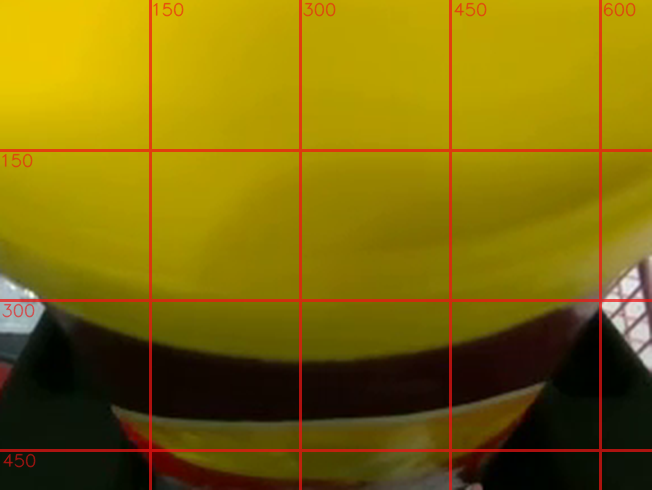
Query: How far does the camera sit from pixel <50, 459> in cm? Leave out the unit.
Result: 7.6
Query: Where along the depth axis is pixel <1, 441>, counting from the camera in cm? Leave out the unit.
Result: 7.8
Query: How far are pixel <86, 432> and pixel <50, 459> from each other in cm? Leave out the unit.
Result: 0.5
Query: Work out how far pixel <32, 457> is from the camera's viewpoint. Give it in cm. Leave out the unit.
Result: 7.6
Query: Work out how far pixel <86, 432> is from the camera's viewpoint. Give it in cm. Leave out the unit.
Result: 7.9
